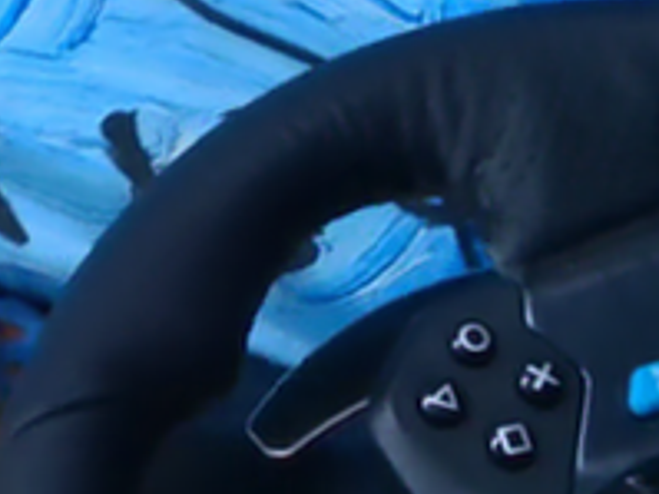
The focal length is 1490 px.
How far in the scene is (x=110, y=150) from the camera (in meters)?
0.401

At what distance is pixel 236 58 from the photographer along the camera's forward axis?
1.295 feet

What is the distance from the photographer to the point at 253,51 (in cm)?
39.5

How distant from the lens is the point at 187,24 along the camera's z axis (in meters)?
0.392

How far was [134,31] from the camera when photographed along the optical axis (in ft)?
1.287

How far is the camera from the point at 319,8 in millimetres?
391

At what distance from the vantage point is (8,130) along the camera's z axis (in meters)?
0.400

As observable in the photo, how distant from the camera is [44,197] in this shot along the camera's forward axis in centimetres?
40.3

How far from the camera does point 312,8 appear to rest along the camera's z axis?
0.391 metres
